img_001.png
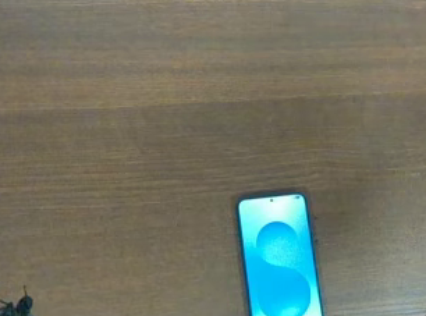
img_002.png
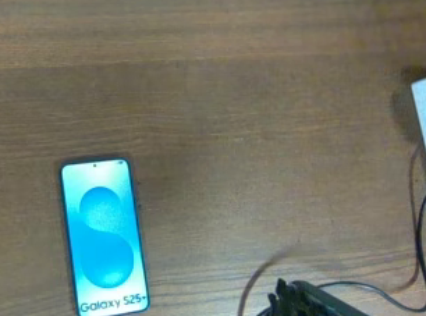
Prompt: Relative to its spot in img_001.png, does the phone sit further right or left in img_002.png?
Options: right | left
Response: left

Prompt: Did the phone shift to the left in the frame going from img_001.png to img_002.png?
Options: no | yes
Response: yes

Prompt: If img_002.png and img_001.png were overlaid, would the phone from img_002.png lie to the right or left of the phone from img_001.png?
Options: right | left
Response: left

